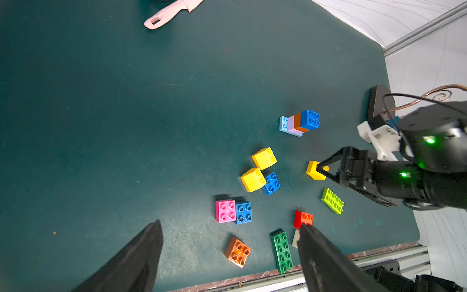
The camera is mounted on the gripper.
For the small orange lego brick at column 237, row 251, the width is 0.038 m.
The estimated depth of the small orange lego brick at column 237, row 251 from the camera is 0.276 m.
